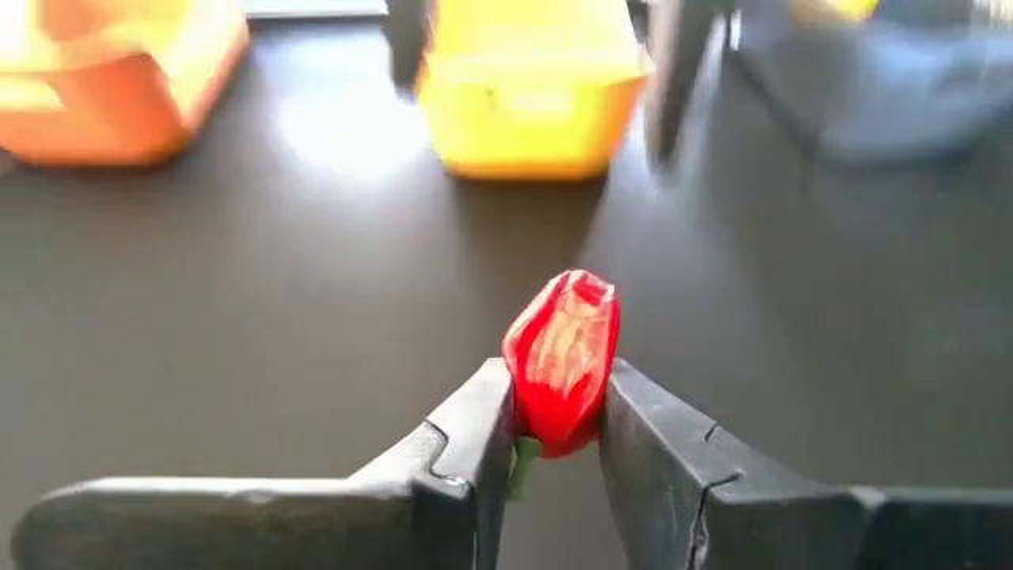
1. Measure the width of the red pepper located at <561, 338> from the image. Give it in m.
0.021 m.
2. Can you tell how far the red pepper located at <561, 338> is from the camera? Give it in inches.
3.9 in.
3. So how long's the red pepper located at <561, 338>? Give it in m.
0.035 m.
